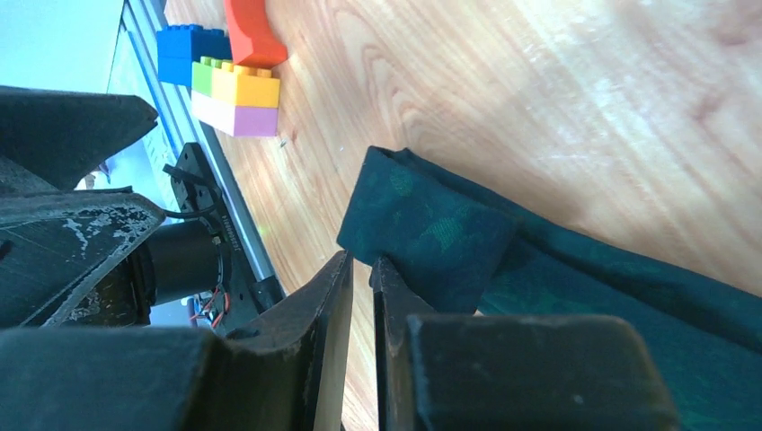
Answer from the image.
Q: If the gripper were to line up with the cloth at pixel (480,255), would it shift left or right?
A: right
